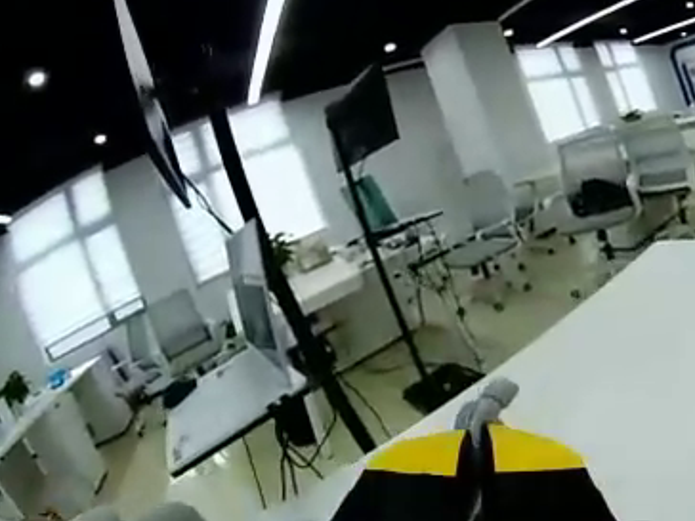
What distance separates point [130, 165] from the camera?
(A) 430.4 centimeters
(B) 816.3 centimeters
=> A
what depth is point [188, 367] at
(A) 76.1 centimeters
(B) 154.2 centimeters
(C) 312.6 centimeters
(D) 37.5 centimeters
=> C
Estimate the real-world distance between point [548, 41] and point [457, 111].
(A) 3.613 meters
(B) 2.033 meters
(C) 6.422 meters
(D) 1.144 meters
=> B
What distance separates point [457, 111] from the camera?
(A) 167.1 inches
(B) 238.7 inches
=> A
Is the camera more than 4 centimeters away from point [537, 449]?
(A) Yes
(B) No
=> A
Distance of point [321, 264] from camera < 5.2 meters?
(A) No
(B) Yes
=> B
